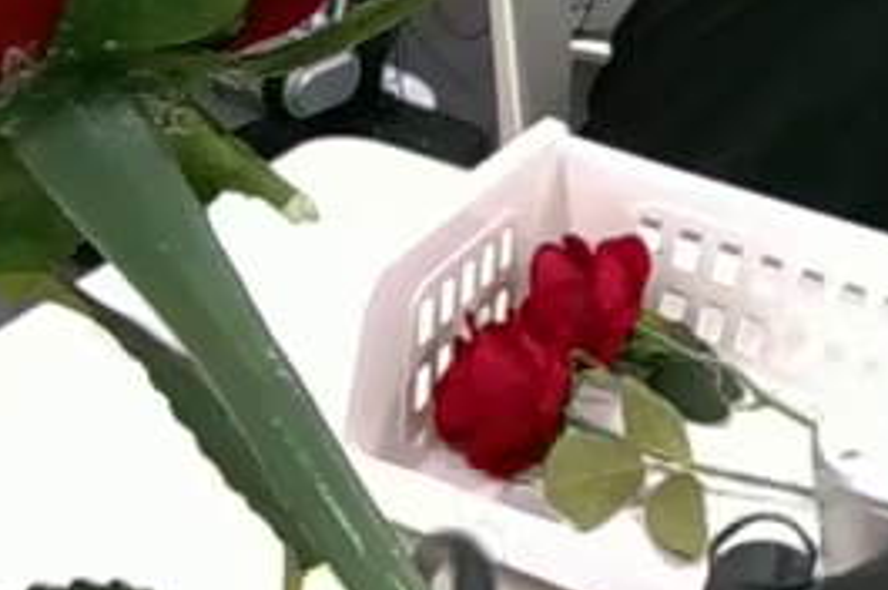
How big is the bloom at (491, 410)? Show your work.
True size ≈ 6.4 cm
Edges: (461, 450), (541, 347)
Apparent size = √((541 − 461)² + (450 − 347)²) = 130 px
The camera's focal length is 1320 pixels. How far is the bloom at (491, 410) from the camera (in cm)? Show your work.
Depth = focal length × true size ÷ apparent size = 1320 × 6.4 ÷ 130 = 65.0 cm
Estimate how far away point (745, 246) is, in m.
0.770
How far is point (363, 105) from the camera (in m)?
2.492
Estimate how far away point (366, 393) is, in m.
0.610
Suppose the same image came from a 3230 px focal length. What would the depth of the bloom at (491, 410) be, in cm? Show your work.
Depth = focal length × true size ÷ apparent size = 3230 × 6.4 ÷ 130 = 159.0 cm
